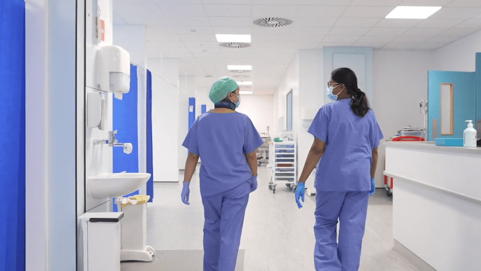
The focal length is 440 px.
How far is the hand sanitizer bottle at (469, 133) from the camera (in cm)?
282.4
